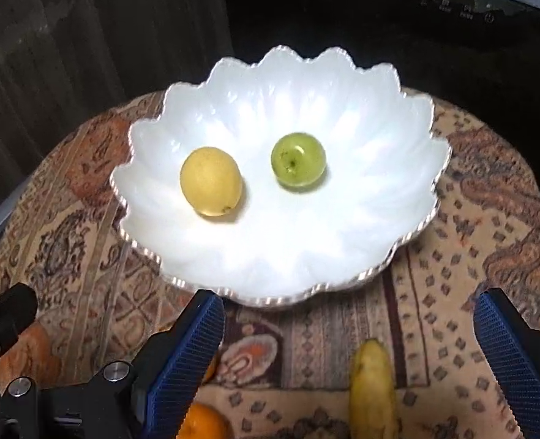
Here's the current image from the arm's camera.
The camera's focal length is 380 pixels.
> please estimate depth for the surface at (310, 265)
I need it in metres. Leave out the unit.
0.298
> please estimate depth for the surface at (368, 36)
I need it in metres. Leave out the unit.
0.466
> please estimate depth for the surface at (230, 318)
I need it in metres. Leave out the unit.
0.291
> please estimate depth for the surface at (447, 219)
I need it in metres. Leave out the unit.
0.308
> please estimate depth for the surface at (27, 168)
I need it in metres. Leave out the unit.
0.507
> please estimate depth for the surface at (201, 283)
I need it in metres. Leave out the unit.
0.257
